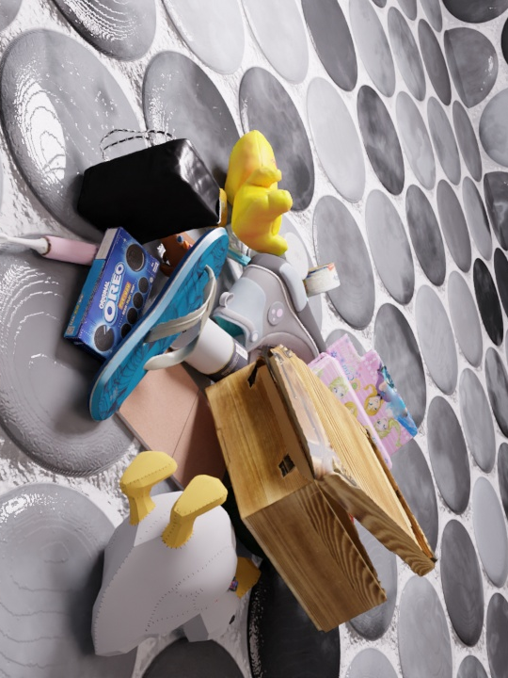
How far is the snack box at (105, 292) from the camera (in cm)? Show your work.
Edges: (138, 242), (89, 351)
Physical size across the line of sight ~ 14.1 cm
Apparent size = sqrt((138 - 89)**2 + (351 - 242)**2) = 120 px
Focal length ~ 860 px
Depth = focal length * physical size / apparent size = 860 * 14.1 / 120 = 101.0 cm
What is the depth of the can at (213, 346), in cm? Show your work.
Edges: (200, 332), (247, 364)
Physical size across the line of sight ~ 7.6 cm
Apparent size = sqrt((247 - 200)**2 + (364 - 332)**2) = 57 px
Depth = focal length * physical size / apparent size = 860 * 7.6 / 57 = 114.7 cm
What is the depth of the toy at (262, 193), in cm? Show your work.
Edges: (251, 130), (269, 254)
Physical size across the line of sight ~ 19.1 cm
Apparent size = sqrt((269 - 251)**2 + (254 - 130)**2) = 125 px
Depth = focal length * physical size / apparent size = 860 * 19.1 / 125 = 131.4 cm
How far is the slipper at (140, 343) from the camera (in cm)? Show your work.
Edges: (228, 235), (91, 416)
Physical size across the line of sight ~ 27.2 cm
Apparent size = sqrt((228 - 91)**2 + (416 - 235)**2) = 227 px
Depth = focal length * physical size / apparent size = 860 * 27.2 / 227 = 103.0 cm
